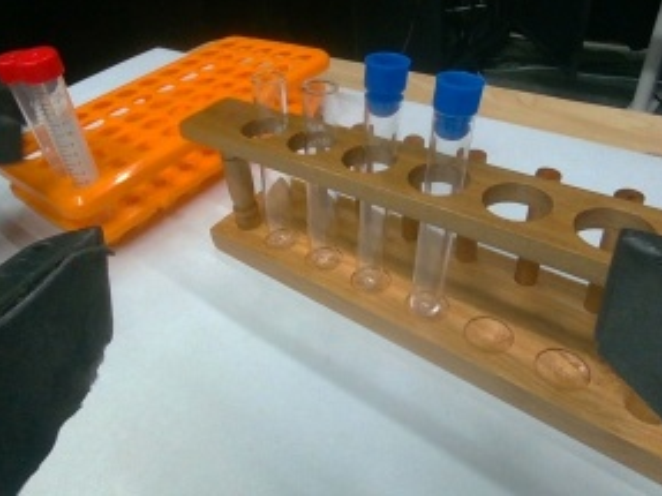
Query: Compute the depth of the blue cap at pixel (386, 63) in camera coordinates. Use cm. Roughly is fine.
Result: The depth is 18cm.
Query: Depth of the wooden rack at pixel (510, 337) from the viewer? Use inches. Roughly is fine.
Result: Roughly 8in from the viewpoint.
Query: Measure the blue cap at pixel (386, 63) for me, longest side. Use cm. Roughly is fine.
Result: Around 2cm long.
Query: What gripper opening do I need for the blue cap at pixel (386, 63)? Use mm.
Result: That'd be about 14mm.
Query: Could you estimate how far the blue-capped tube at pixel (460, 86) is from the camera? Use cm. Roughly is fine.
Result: Close to 16cm.
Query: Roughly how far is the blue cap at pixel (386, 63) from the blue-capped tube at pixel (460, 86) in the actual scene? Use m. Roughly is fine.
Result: Around 0.03m.
